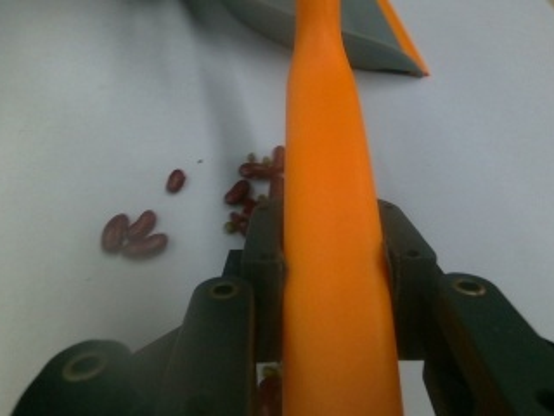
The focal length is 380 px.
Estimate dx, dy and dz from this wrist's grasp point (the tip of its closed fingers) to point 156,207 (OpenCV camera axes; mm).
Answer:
(-63, -7, 49)

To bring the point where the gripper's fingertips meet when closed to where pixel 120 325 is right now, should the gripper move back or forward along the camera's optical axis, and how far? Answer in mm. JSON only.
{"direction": "forward", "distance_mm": 20}

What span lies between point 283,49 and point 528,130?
0.527ft

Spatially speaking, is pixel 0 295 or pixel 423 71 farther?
pixel 423 71

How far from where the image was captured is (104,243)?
0.147 metres

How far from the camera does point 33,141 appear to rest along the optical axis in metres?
0.172

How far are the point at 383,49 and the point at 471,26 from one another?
4.92 inches

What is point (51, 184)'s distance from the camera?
0.161 m

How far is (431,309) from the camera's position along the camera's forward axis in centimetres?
7.1

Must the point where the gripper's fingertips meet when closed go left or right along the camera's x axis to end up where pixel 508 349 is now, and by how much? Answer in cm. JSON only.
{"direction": "right", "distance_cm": 2.1}

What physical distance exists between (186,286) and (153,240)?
23 millimetres

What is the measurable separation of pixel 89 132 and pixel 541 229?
0.738 ft

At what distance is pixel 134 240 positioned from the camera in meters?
0.148

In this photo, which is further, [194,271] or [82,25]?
[82,25]

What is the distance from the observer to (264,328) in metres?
0.077

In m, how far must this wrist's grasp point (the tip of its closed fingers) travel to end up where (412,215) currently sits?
0.083

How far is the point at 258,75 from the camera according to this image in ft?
0.717

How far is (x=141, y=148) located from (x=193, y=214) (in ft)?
0.146

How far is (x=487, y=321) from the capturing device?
58 millimetres

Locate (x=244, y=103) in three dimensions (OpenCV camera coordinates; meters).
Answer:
(-0.017, -0.057, 0.204)

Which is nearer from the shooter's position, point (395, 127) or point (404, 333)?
point (404, 333)

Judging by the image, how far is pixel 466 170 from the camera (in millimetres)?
199

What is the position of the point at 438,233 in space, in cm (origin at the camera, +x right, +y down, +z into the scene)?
(7.6, 1.2, 17.3)

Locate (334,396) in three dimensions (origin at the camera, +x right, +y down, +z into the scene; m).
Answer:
(0.010, 0.033, 0.065)

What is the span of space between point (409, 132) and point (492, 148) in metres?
0.050

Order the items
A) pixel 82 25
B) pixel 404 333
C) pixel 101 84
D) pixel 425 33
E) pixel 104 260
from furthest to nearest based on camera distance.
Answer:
1. pixel 425 33
2. pixel 82 25
3. pixel 101 84
4. pixel 104 260
5. pixel 404 333

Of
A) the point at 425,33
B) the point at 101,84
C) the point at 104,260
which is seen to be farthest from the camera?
the point at 425,33
